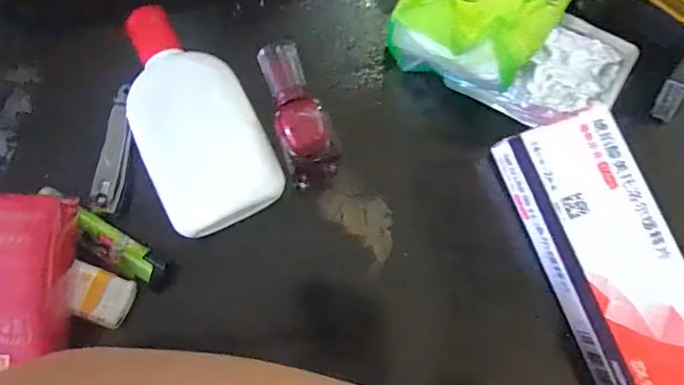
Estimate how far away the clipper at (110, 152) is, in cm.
27.9
